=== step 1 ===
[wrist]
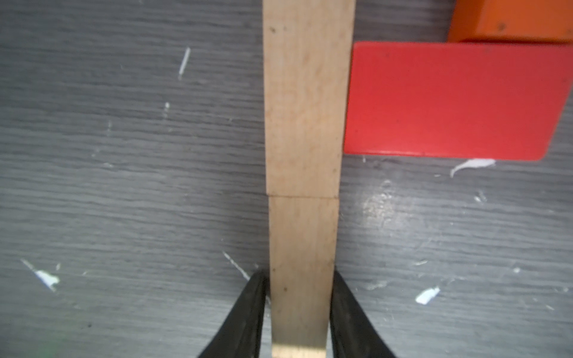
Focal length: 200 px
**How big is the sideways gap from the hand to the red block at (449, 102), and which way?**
Right by 44 millimeters

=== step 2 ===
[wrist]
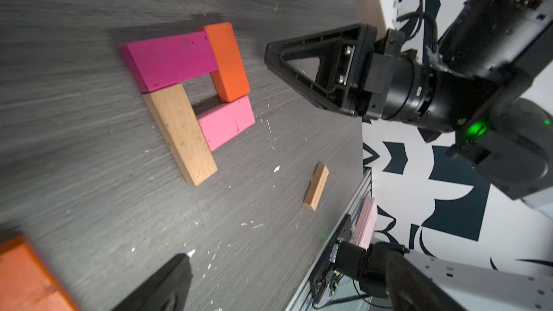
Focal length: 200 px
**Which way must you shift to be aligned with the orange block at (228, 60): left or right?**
Left

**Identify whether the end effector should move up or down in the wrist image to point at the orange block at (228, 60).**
Up

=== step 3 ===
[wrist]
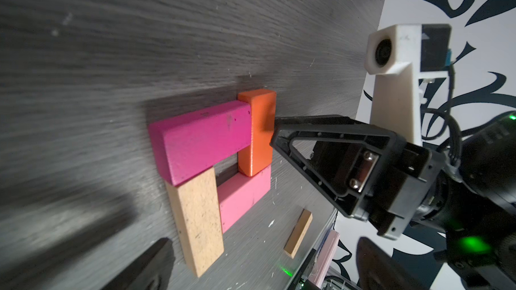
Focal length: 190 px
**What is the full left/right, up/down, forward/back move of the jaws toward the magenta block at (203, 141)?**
Left by 31 millimeters; up by 42 millimeters; forward by 30 millimeters

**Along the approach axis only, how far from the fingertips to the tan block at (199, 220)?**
Approximately 23 millimeters

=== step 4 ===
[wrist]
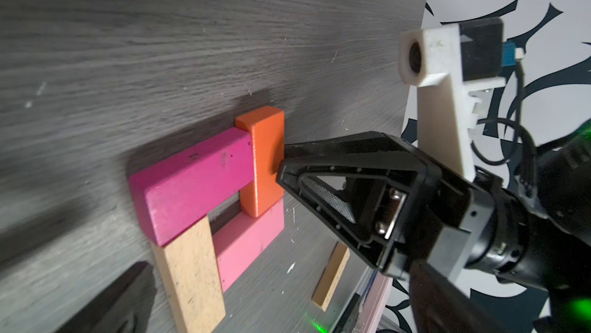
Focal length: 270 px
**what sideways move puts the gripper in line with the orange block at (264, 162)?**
Left by 6 millimeters

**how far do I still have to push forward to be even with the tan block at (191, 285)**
Approximately 25 millimeters

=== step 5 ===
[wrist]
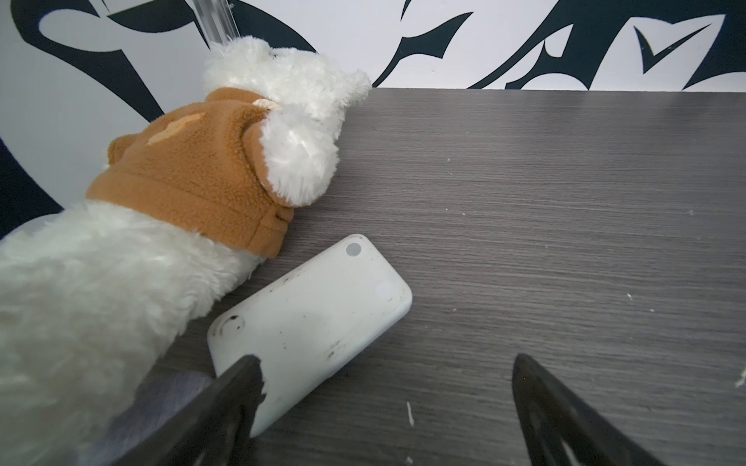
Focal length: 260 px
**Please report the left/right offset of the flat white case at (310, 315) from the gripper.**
Left by 40 millimeters

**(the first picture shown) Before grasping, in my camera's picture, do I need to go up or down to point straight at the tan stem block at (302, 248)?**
Up

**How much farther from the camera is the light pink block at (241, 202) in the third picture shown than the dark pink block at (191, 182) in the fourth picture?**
31 millimeters

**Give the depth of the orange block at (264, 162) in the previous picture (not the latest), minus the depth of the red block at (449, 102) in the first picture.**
104 millimeters

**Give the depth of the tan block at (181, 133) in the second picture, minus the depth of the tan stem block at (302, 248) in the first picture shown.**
87 millimeters

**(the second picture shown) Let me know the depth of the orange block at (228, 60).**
Approximately 186 millimeters

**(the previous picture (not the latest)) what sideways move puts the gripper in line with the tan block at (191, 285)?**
Left by 43 millimeters

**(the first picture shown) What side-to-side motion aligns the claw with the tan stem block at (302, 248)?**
Right by 4 millimeters

